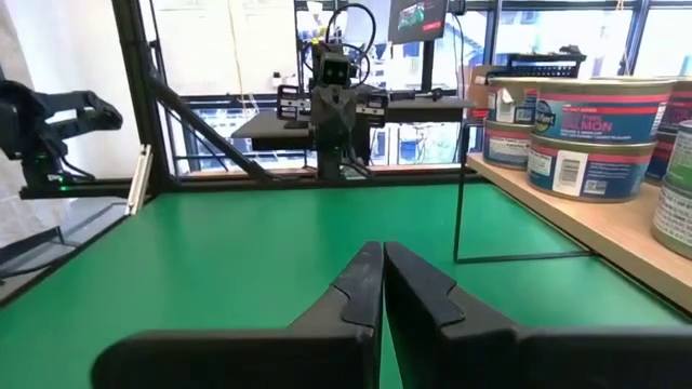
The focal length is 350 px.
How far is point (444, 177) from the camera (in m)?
0.780
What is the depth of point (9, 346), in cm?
32.9
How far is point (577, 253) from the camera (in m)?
0.479
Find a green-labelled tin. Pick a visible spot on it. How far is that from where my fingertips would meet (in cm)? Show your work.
Where the fingertips would meet: pixel (388, 255), depth ~ 10.9 cm
Green-labelled tin: pixel (671, 230), depth ~ 18.8 cm
Forward = object depth - fingertip depth = 18.8 - 10.9 = 7.9 cm
Right of the fingertips ~ 16.1 cm
Down from the fingertips ~ 0.0 cm
Total distance = sqrt(forward**2 + right**2 + down**2) = sqrt(7.9**2 + 16.1**2 + 0.0**2) = 17.9 cm
